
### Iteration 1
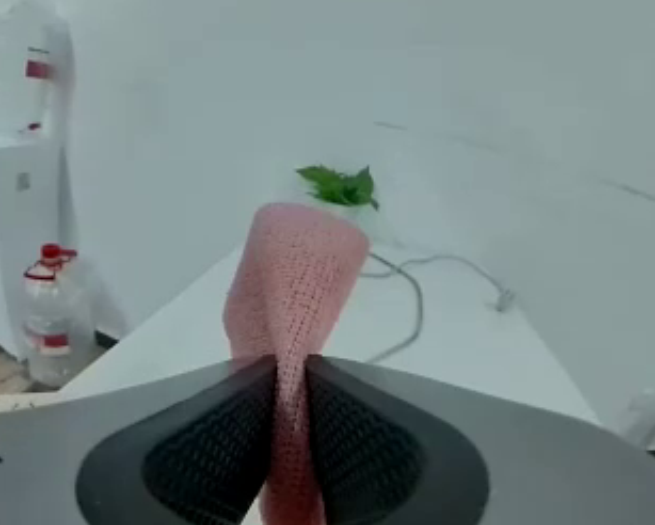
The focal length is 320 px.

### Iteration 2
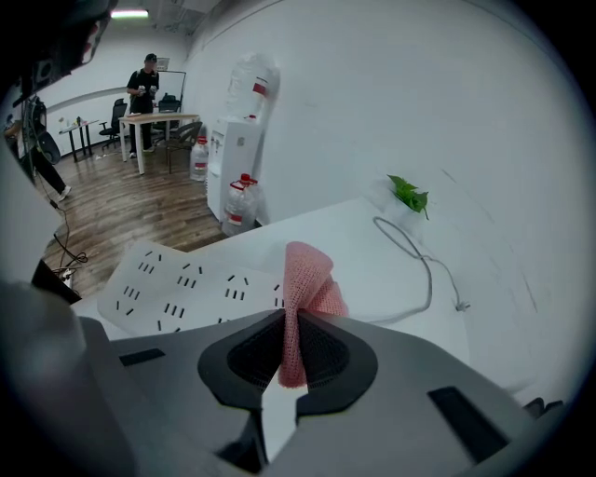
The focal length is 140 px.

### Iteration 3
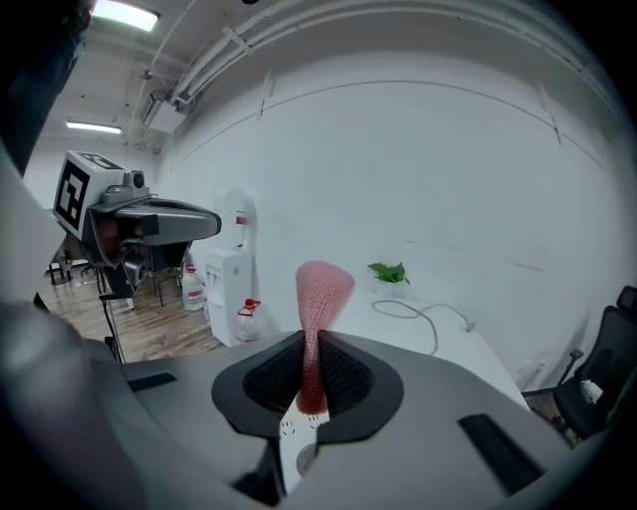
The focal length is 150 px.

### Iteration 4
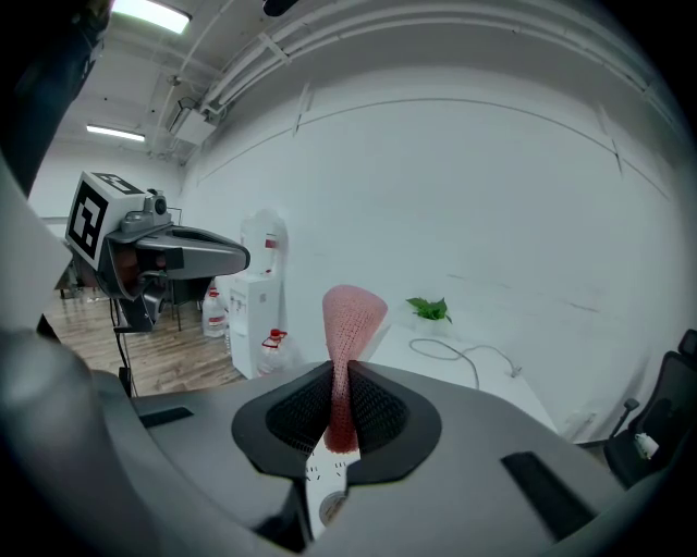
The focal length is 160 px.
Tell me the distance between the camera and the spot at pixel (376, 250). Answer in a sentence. The distance between the camera and the spot at pixel (376, 250) comes out to 90.6 centimetres.
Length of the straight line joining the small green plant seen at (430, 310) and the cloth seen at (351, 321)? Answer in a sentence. A straight line from the small green plant seen at (430, 310) to the cloth seen at (351, 321) would be 71.8 centimetres long.
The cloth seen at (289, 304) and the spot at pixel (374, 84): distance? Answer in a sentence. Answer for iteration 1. As the crow flies, the cloth seen at (289, 304) to the spot at pixel (374, 84) is 79.8 centimetres.
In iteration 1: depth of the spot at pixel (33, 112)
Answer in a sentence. The spot at pixel (33, 112) sits 80.1 centimetres from the camera.
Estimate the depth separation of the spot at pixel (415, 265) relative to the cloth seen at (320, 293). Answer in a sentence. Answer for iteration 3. Depth-wise, the spot at pixel (415, 265) exceeds the cloth seen at (320, 293) by 62.1 centimetres.
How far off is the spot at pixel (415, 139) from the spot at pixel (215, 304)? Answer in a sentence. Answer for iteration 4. The estimated distance from the spot at pixel (415, 139) to the spot at pixel (215, 304) is 232.9 centimetres.
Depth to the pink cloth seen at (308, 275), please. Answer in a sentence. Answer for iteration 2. The distance from the camera to the pink cloth seen at (308, 275) is 11.9 centimetres.
